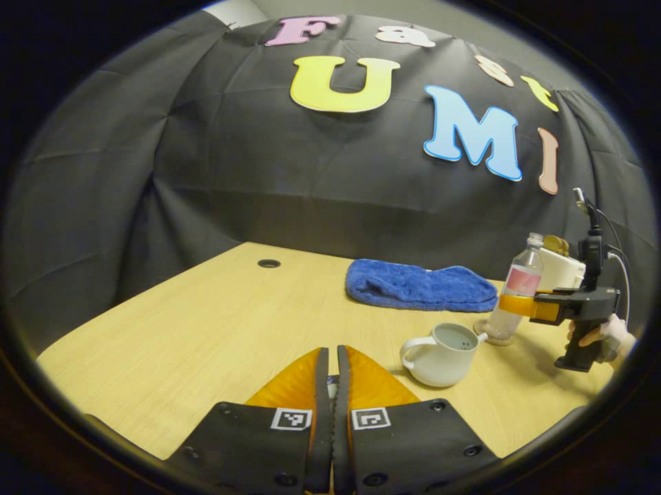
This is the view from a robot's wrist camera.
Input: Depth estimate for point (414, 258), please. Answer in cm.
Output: 64.8 cm.
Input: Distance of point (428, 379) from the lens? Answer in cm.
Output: 18.1 cm.
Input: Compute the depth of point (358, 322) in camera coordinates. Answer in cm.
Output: 33.7 cm.
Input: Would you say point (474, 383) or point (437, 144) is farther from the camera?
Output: Point (437, 144).
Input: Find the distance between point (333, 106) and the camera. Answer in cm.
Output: 52.2 cm.
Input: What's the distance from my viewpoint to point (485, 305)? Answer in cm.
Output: 38.9 cm.
